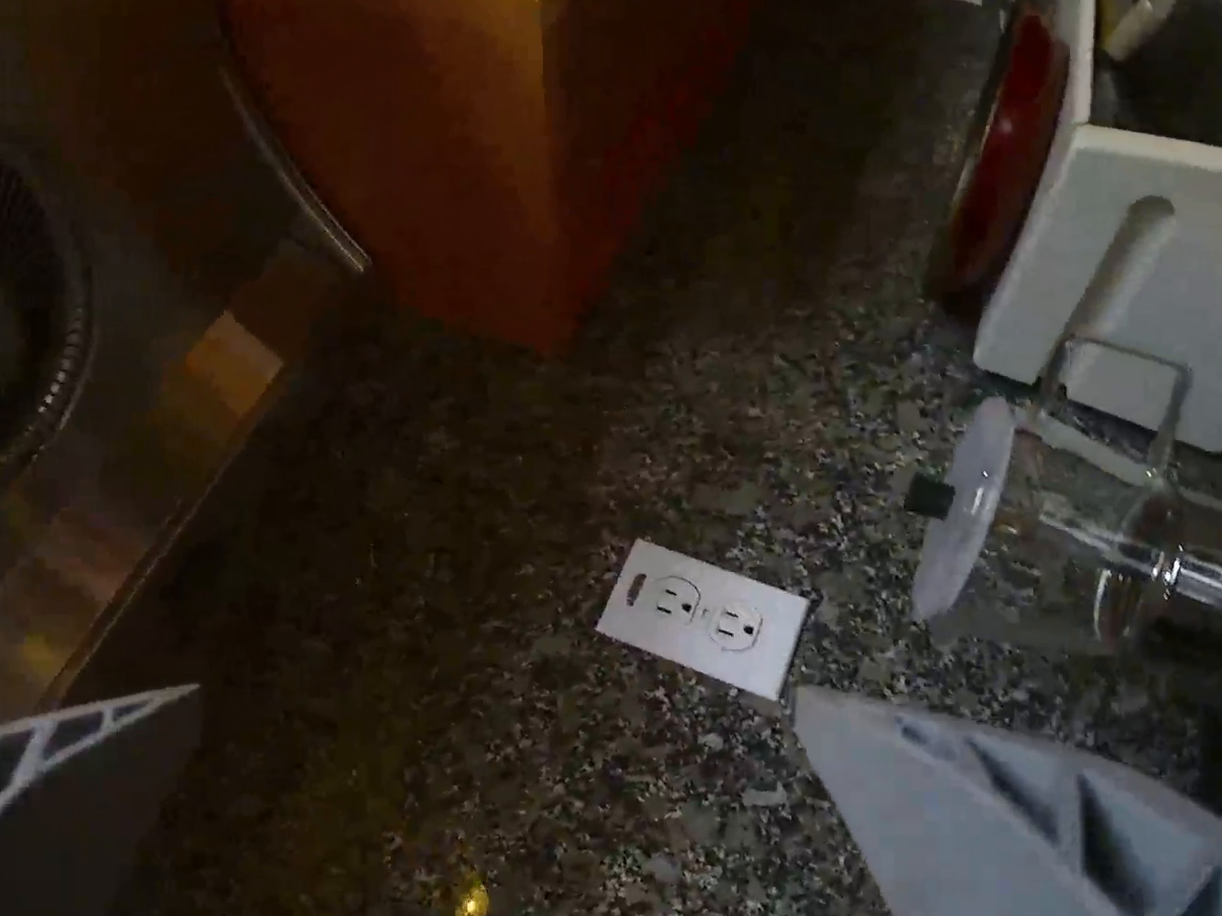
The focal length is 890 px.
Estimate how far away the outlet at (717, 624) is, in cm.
52.6
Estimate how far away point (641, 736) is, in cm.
49.9
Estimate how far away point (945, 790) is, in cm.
7.9
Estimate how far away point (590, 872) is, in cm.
46.0
